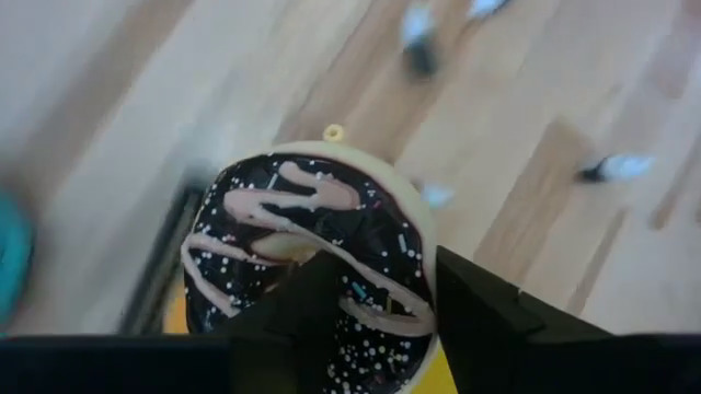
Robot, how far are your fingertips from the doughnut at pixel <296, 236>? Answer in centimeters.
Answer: My estimate: 2.9 cm.
